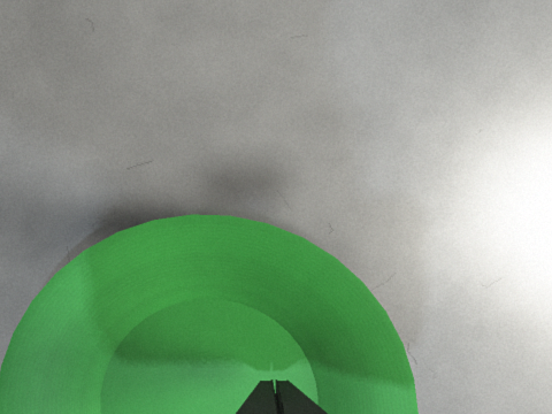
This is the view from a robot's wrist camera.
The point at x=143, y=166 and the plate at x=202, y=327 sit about 0.065 metres from each other.
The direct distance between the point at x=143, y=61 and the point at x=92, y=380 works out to 0.120 metres.
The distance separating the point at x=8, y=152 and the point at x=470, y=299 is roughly 0.184 metres.
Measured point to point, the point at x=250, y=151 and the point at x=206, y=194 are 0.023 metres apart.
